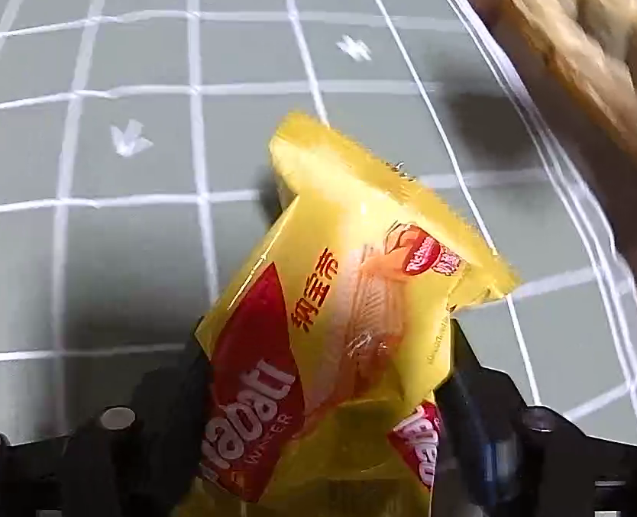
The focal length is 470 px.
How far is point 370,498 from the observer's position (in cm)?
9.1

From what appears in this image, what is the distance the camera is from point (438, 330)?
0.303 feet

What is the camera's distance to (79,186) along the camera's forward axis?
0.140 m

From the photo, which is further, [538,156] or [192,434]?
[538,156]

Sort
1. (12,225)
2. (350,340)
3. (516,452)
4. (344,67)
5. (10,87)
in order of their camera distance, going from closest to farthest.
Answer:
(516,452)
(350,340)
(12,225)
(10,87)
(344,67)

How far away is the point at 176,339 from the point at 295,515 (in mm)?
59

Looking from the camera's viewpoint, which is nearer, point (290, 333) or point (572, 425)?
point (572, 425)

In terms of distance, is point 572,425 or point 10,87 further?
point 10,87

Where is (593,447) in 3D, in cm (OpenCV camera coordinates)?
(5.1, 3.7, 7.3)

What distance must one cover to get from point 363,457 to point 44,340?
0.303 ft

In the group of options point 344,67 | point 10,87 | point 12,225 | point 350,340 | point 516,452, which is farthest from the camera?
point 344,67

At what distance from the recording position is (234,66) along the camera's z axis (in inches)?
6.97

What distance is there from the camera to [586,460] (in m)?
0.066

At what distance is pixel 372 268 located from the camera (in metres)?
0.095

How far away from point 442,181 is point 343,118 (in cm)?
4.5

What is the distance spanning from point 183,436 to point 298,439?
2.4cm

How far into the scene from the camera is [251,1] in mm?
198

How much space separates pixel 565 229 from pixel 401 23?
0.426ft

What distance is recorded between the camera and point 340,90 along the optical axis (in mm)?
183

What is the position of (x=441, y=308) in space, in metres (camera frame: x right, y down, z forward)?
(0.025, 0.010, 0.093)

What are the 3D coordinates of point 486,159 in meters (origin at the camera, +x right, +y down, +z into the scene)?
(0.070, -0.040, 0.183)

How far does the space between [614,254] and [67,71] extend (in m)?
0.242

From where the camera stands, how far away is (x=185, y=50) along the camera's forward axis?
17.6 centimetres
